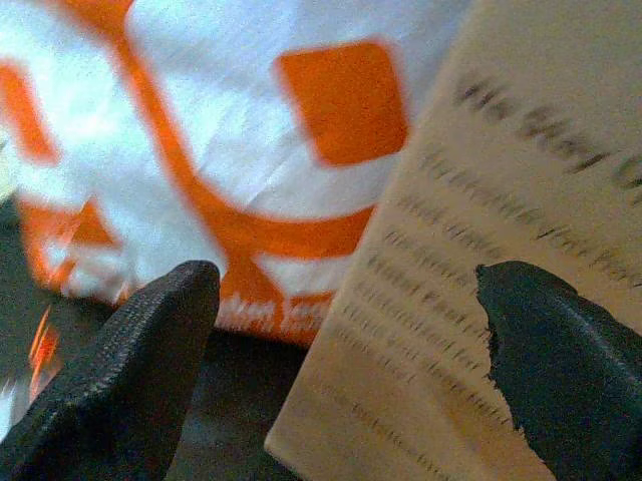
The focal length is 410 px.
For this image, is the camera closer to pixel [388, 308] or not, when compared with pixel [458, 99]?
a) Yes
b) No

b

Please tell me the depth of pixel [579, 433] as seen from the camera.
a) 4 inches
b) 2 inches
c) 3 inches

c

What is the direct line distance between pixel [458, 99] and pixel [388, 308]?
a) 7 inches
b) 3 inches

b

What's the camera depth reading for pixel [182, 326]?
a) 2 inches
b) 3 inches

b

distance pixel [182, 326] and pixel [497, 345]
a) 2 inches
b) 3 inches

b

